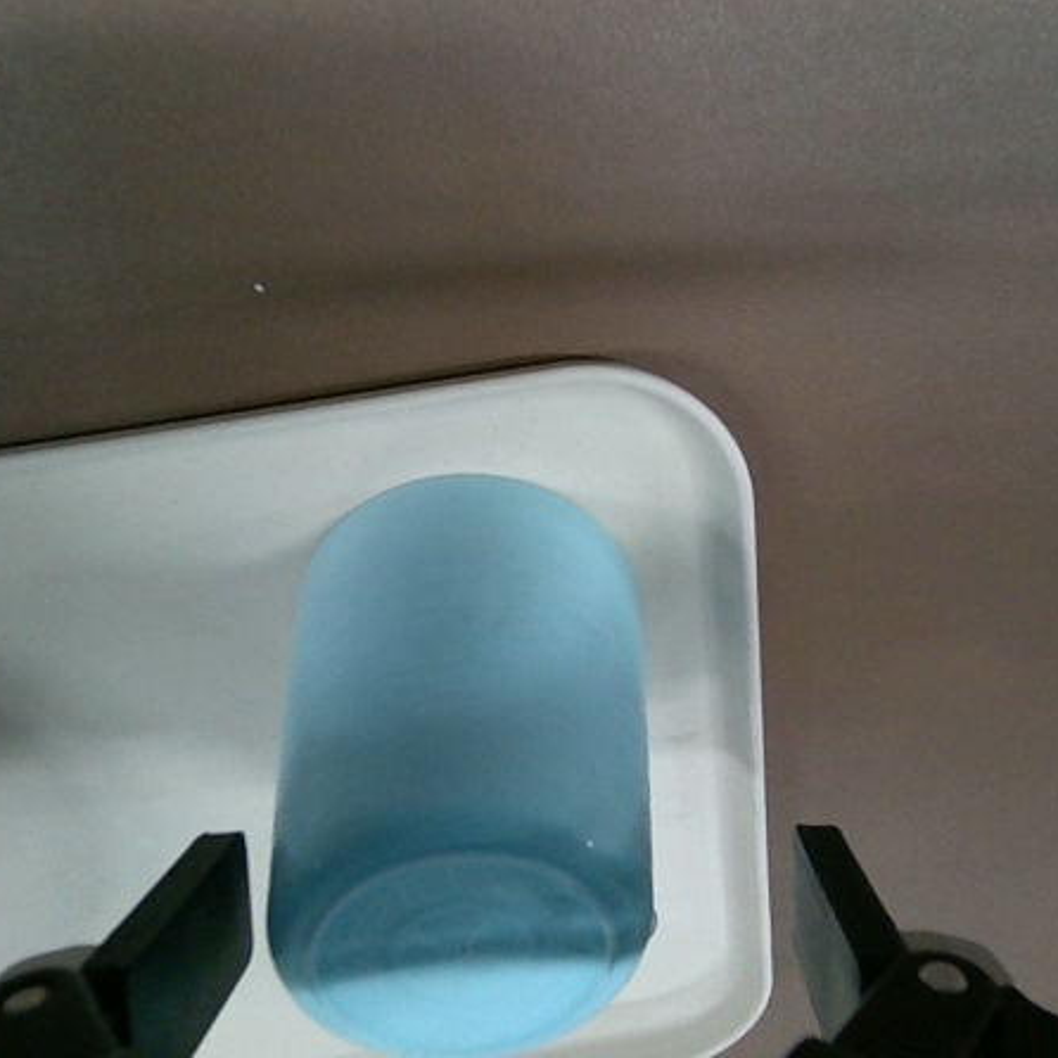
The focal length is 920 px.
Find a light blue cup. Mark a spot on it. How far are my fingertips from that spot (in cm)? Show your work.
Where the fingertips would meet: pixel (526, 846), depth ≈ 16.4 cm
Light blue cup: pixel (463, 909), depth ≈ 12.3 cm
Ahead = object depth - fingertip depth = 12.3 - 16.4 = -4.1 cm
Right of the fingertips ≈ -0.6 cm
Down from the fingertips ≈ -0.7 cm
Distance = √(ahead² + right² + down²) = √((-4.1)² + (-0.6)² + (-0.7)²) = 4.2 cm
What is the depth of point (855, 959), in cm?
11.4
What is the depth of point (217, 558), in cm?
19.2
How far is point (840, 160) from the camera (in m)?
0.172
